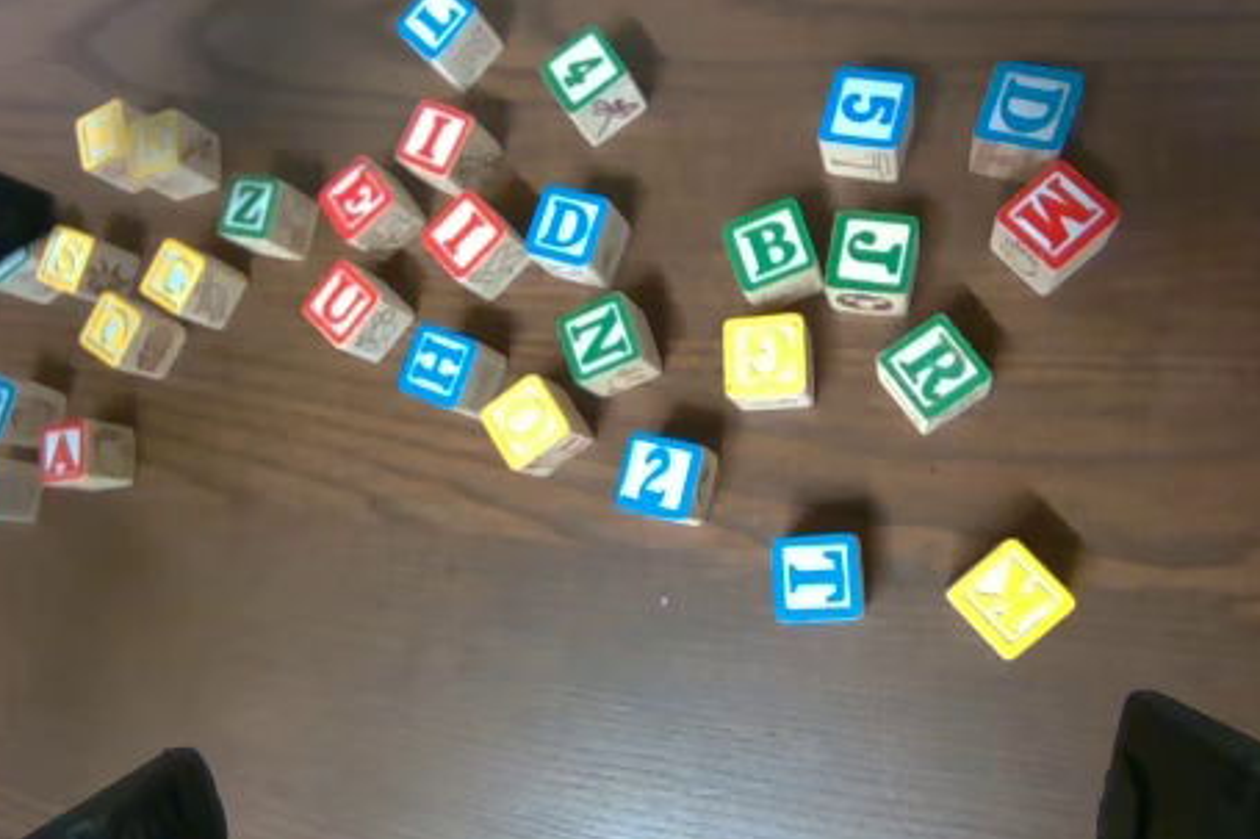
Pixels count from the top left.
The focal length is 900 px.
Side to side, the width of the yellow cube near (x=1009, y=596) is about three centimetres.
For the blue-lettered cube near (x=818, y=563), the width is three centimetres.
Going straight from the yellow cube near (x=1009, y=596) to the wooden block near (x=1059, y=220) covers thirteen centimetres.
